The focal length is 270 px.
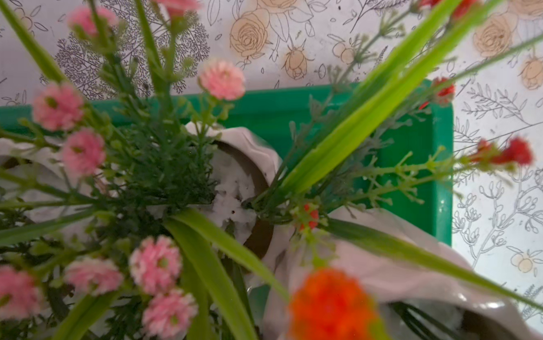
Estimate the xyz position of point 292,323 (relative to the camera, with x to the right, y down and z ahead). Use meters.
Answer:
(0.004, 0.028, 0.053)

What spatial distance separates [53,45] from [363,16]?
223 mm

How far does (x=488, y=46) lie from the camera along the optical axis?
19.2cm

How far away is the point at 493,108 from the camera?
195mm

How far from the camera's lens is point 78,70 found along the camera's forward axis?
20.6 cm

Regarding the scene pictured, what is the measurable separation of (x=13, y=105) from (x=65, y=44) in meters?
0.057

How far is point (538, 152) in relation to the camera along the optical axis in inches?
7.69

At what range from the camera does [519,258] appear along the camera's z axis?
0.201m

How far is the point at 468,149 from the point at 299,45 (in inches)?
5.61

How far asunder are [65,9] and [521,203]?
359mm

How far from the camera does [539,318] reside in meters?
0.203

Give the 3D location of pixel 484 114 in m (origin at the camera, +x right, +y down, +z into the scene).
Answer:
(0.155, -0.038, 0.195)

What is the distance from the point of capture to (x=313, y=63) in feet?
0.650

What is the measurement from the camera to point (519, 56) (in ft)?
0.629

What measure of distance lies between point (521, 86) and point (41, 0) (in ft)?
1.141

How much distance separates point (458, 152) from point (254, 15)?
0.175 m

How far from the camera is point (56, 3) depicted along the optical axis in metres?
0.203

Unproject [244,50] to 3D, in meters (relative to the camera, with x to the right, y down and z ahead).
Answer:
(-0.019, -0.079, 0.200)
